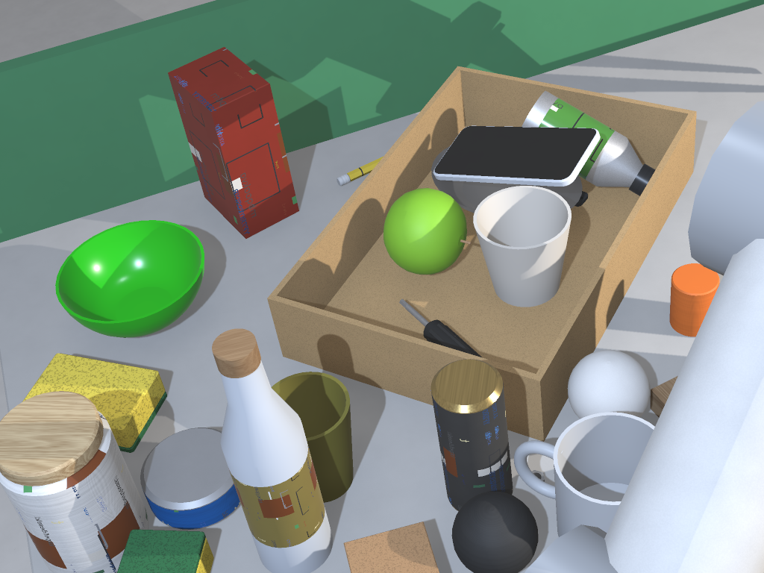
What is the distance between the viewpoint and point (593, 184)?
4.067 feet

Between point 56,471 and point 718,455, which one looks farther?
point 56,471

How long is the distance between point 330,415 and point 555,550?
43.2 cm

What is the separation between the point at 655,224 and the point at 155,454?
51.0 centimetres

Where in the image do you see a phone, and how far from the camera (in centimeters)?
(518, 155), 116.4 centimeters

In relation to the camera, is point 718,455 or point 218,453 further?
point 218,453

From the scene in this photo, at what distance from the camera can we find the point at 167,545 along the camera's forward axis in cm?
94.2

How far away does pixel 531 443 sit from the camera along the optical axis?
91.8 cm

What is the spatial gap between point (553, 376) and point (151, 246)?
0.449 m

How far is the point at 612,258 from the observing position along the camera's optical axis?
1.057 meters

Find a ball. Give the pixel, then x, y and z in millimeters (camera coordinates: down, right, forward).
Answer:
(608, 385), at (78, 180, 968)

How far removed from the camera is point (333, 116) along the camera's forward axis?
4.682 feet

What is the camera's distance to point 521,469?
94.1 cm

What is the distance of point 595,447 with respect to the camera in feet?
3.076

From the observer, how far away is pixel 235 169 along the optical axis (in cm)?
119.7

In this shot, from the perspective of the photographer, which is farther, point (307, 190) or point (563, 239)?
point (307, 190)

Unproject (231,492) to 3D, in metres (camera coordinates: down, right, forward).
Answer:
(0.167, -0.121, 0.985)

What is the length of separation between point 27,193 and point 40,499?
55.3 centimetres

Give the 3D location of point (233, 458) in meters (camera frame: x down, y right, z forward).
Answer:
(0.121, -0.105, 0.859)
